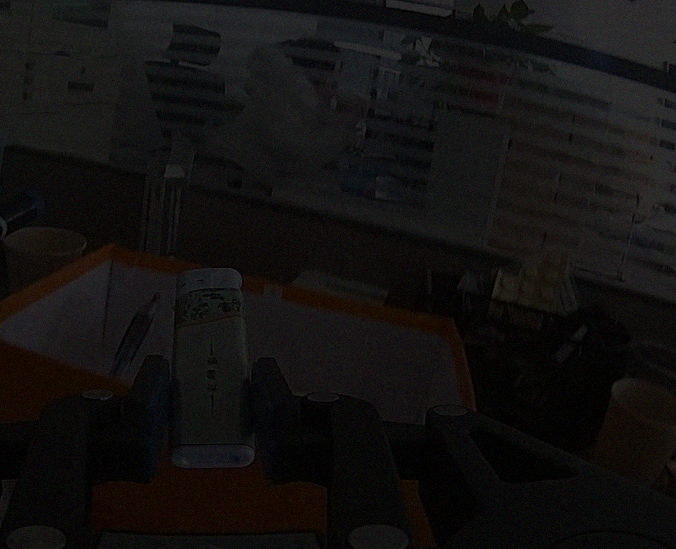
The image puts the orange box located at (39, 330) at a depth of 14.2 inches.
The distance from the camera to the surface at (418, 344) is 17.6 inches.
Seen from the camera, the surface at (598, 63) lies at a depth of 19.9 inches.
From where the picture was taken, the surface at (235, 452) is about 4.5 inches away.
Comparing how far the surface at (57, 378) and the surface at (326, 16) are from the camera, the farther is the surface at (326, 16).
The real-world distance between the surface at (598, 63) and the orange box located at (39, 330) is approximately 21.4 inches.
